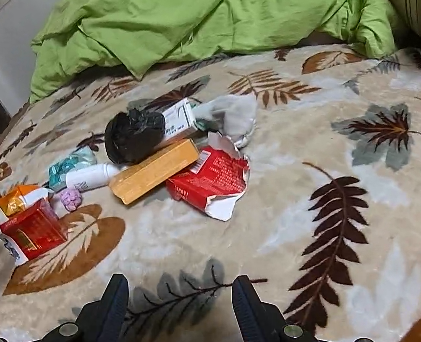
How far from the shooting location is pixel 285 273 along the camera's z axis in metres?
0.184

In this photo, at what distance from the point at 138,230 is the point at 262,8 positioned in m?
0.556

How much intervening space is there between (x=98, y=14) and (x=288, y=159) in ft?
1.877

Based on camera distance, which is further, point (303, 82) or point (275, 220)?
point (303, 82)

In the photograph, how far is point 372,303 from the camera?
146mm

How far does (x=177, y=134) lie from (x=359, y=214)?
0.221 m

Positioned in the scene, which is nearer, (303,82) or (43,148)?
(303,82)

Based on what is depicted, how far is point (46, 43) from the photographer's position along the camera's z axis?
61.8cm

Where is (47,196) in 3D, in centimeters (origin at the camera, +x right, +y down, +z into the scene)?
(-20.9, 2.7, 28.3)

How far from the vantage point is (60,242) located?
0.254m

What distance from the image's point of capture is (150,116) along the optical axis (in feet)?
0.981

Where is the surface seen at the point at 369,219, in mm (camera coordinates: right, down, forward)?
(146, 37, 199)

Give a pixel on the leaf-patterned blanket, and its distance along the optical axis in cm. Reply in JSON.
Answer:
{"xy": [331, 158], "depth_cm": 26.5}

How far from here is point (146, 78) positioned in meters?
0.558

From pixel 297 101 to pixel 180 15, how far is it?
1.161 feet

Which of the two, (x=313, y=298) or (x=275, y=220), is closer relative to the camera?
(x=313, y=298)

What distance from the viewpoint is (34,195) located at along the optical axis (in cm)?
27.3

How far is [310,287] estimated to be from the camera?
17.0cm
